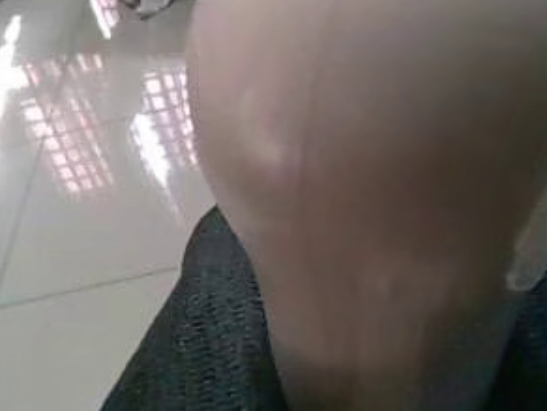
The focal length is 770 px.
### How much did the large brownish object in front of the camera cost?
I can't tell its price from the photo.

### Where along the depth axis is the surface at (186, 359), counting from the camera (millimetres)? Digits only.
64

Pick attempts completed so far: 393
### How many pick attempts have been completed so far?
393 pick attempts have been completed so far.

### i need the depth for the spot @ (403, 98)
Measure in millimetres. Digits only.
56

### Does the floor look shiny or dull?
It looks shiny.

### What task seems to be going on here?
The task isn't clear, because something very close to the camera blocks most of the view.

